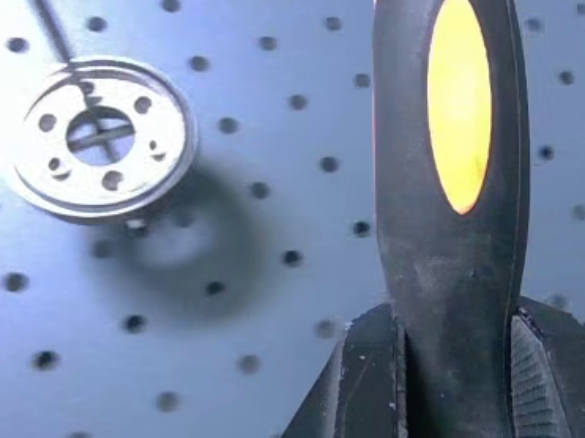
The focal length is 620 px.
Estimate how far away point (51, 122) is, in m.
0.176
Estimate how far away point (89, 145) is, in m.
0.179
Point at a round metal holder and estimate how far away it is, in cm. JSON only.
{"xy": [101, 139], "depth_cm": 18.0}
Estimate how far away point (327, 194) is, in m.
0.206
